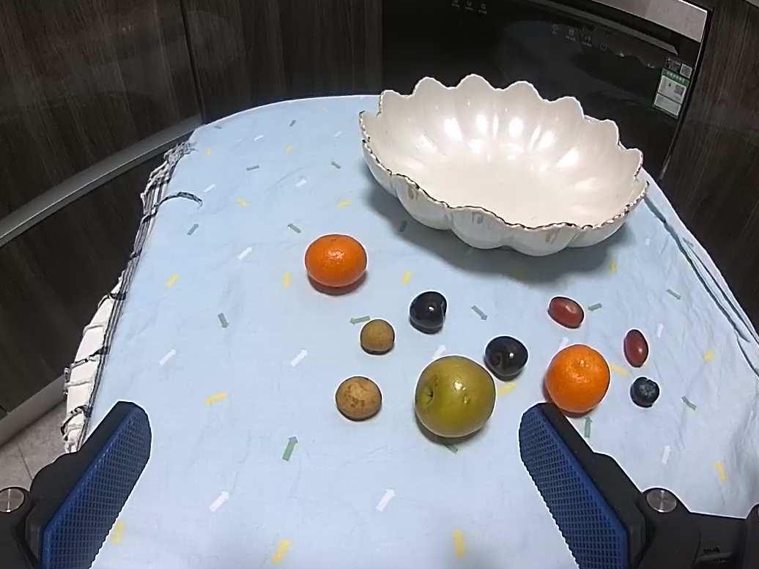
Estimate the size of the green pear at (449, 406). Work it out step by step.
Physical size ≈ 5.0 cm
Endpoints: (434, 438), (473, 360)
Size in the image = √((473 - 434)² + (438 - 360)²) = 87 px
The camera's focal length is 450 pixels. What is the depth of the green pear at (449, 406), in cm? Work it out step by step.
Distance = focal length · physical size / size in the image = 450 · 5.0 / 87 = 25.9 cm
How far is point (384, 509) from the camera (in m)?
0.232
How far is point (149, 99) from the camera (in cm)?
61.4
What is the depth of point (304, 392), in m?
0.291
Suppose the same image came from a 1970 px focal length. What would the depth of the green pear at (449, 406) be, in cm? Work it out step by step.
Distance = focal length · physical size / size in the image = 1970 · 5.0 / 87 = 113.2 cm
